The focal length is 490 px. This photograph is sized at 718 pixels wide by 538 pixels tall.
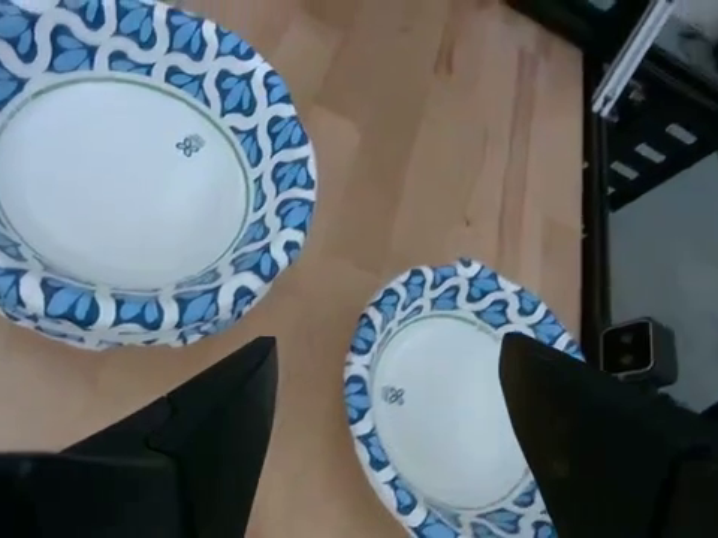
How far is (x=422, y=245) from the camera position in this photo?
1.254 ft

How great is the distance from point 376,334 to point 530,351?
192mm

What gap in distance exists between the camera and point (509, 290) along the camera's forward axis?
0.345 m

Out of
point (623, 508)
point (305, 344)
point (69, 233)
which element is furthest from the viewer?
point (305, 344)

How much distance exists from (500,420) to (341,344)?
231 mm

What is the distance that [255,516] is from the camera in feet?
0.850

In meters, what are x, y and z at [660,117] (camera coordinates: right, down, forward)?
(0.354, -0.179, 0.585)

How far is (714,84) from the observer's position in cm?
56.0

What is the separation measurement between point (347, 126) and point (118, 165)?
19.6 centimetres

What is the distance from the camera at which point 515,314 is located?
1.155ft

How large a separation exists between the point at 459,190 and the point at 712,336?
1603 millimetres

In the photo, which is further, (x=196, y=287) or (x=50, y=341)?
(x=50, y=341)

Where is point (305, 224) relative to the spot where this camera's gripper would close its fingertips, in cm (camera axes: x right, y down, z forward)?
(-3.2, -4.3, 14.0)

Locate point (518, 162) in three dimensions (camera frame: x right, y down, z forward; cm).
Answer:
(15.1, -10.2, 47.0)

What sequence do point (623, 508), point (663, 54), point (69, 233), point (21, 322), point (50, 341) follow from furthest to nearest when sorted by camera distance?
point (663, 54) > point (50, 341) > point (69, 233) > point (21, 322) > point (623, 508)

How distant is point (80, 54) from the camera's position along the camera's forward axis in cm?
25.0

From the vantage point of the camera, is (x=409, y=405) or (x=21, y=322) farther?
(x=409, y=405)

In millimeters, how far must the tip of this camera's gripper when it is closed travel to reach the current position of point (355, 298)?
229

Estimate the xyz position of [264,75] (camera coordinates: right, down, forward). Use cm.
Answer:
(-5.4, -10.9, 27.0)

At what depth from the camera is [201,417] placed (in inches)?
2.58

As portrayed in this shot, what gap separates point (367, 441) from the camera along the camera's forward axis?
0.254 m

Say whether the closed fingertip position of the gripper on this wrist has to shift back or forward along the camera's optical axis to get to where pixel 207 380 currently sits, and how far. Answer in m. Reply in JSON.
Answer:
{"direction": "back", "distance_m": 0.031}

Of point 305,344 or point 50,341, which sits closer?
point 50,341

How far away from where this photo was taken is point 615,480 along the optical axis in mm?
66

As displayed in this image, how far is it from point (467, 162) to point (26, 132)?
0.337m

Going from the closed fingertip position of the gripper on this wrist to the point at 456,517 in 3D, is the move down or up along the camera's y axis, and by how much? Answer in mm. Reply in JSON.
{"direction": "down", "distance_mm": 123}

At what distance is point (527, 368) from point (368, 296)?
25.8 cm
